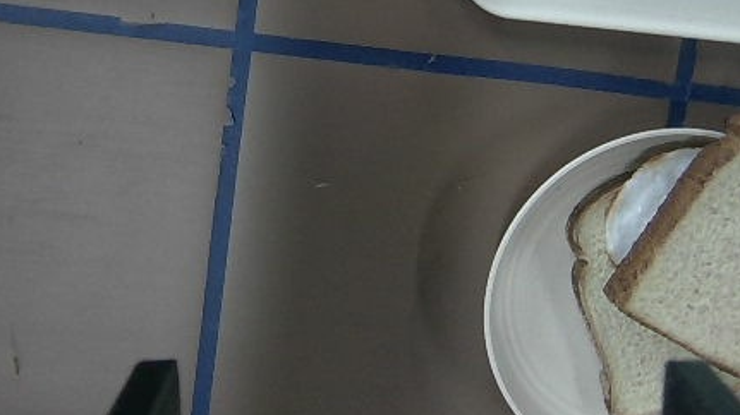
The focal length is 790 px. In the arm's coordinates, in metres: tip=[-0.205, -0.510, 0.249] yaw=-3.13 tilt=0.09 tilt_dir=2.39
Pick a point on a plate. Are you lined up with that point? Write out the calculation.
Plate: pixel (531, 350)
Where the gripper would land: (344, 123)
Offset right in the image ≈ 0.101 m
Offset up in the image ≈ -0.130 m
Image right, in the arm's axes = (cos(yaw), sin(yaw)) = (cos(-3.13), sin(-3.13)) = (-1.000, -0.012)
Image up, in the arm's axes = (-sin(yaw), cos(yaw)) = (0.012, -1.000)
Move = offset right * image right + offset up * image up = 0.101 * (-1.000, -0.012) + (-0.130) * (0.012, -1.000) = (-0.103, 0.129) m
New position = tip + move = (-0.205, -0.510) + (-0.103, 0.129) = (-0.308, -0.381) m
Length of the move = sqrt((-0.103)^2 + 0.129^2) = 0.165 m
Lined up (within 0.02 m)? 0.165 >= 0.02, so no
